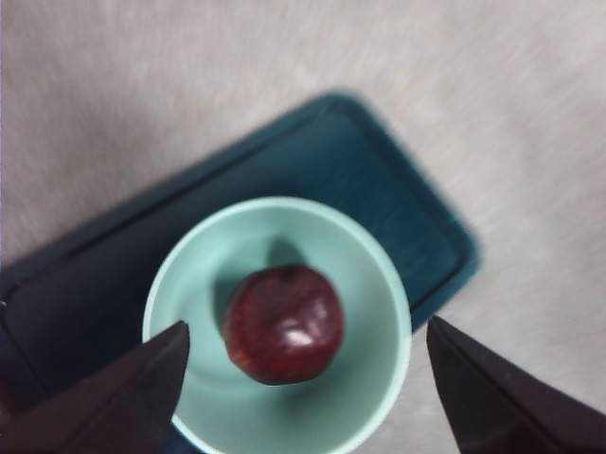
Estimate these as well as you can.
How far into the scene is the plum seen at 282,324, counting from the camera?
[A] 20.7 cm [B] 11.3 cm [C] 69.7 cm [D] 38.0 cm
A
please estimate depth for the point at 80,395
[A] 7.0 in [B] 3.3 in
B
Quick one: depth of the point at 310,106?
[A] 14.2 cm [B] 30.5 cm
B
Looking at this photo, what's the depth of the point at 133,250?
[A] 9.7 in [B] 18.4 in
A
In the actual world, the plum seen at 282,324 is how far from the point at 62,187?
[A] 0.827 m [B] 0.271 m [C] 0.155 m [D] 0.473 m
C
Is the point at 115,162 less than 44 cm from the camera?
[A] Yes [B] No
A
